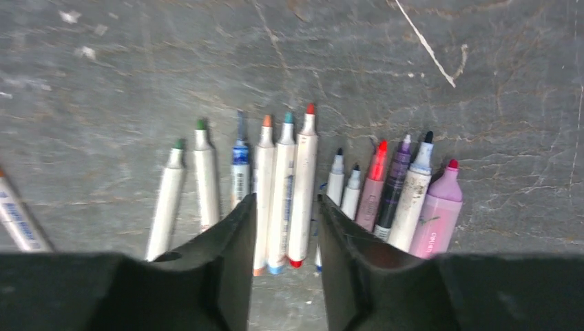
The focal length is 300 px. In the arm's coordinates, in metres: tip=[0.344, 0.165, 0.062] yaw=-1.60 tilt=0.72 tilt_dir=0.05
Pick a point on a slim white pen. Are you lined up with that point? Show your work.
Slim white pen: at (305, 170)
Going straight down, the gripper lands at: (294, 178)
Error right in the picture ≈ 0.007 m
Error up in the picture ≈ 0.006 m
Picture right, in the arm's axes = (cos(yaw), sin(yaw)) = (cos(-1.60), sin(-1.60)) = (-0.029, -1.000)
Picture up, in the arm's axes = (-sin(yaw), cos(yaw)) = (1.000, -0.029)
Move = error right × picture right + error up × picture up = 0.007 × (-0.029, -1.000) + 0.006 × (1.000, -0.029) = (0.006, -0.007) m
Goal = tip + move = (0.344, 0.165) + (0.006, -0.007) = (0.350, 0.158) m
Length of the move = √(0.006² + (-0.007)²) = 0.009 m
Lined up (within 0.02 m)? 0.009 < 0.02, so yes
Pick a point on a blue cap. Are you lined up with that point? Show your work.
Blue cap: at (274, 270)
Going straight down, the gripper lands at: (294, 178)
Error right in the picture ≈ -0.014 m
Error up in the picture ≈ -0.065 m
Picture right, in the arm's axes = (cos(yaw), sin(yaw)) = (cos(-1.60), sin(-1.60)) = (-0.029, -1.000)
Picture up, in the arm's axes = (-sin(yaw), cos(yaw)) = (1.000, -0.029)
Move = error right × picture right + error up × picture up = -0.014 × (-0.029, -1.000) + (-0.065) × (1.000, -0.029) = (-0.065, 0.016) m
Goal = tip + move = (0.344, 0.165) + (-0.065, 0.016) = (0.279, 0.181) m
Length of the move = √((-0.065)² + 0.016²) = 0.067 m
Lined up (within 0.02 m)? 0.067 ≥ 0.02, so no
